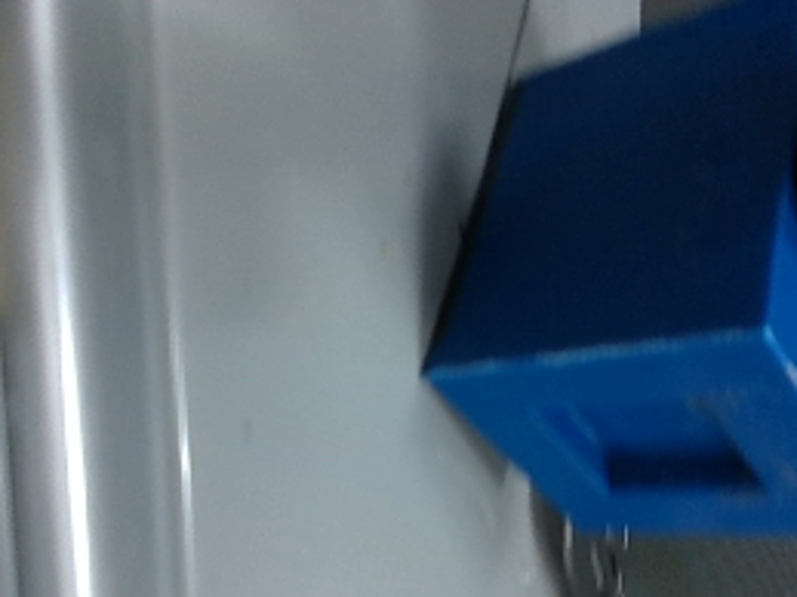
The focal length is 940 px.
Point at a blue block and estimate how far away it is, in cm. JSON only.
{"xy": [669, 263], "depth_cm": 9.6}
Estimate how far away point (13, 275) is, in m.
0.062
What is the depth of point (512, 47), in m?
0.134
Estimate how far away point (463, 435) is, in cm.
12.6
